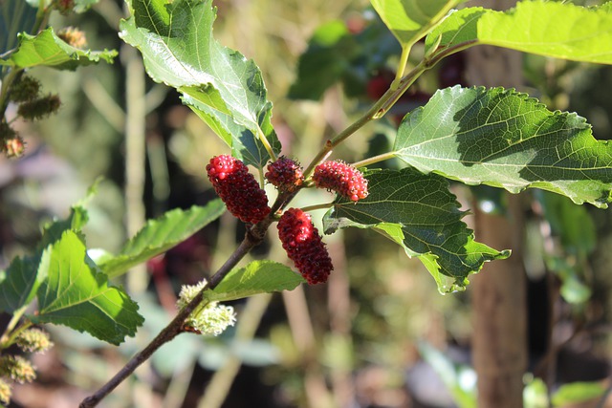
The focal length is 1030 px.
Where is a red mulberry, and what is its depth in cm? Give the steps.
Location: (304, 246)
Edge pixels: (287, 210), (323, 282)
Apparent span = √((323 - 287)² + (282 - 210)²) = 80 px
True span ≈ 2.4 cm
Distance = focal length · true span / apparent span = 1030 · 2.4 / 80 = 30.9 cm
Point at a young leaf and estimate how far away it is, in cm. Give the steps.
Location: (417, 224)
Edge pixels: (337, 199), (503, 258)
Apparent span = √((503 - 337)² + (258 - 199)²) = 176 px
True span ≈ 5.4 cm
Distance = focal length · true span / apparent span = 1030 · 5.4 / 176 = 31.6 cm
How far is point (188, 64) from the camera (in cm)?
30.9
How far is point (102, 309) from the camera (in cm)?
32.2
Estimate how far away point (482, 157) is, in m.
0.315
